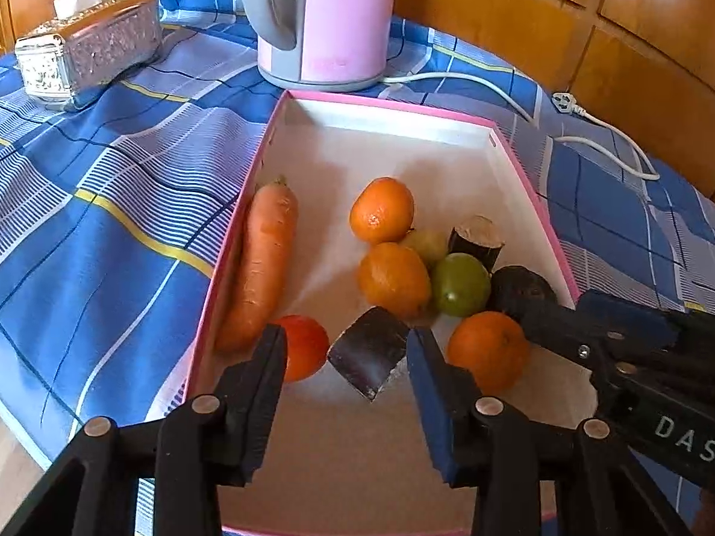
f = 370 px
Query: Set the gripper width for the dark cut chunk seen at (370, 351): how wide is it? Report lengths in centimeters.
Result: About 3.2cm, judging by the image.
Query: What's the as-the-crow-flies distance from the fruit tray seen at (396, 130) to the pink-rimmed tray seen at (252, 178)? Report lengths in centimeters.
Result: My estimate is 14.4cm.
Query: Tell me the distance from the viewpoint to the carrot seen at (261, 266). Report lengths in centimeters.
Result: 17.0cm from the camera.
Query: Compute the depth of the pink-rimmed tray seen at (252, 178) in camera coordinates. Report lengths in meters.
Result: I'd say 0.211m.
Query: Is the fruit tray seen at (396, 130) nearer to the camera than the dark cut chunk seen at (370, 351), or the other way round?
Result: the dark cut chunk
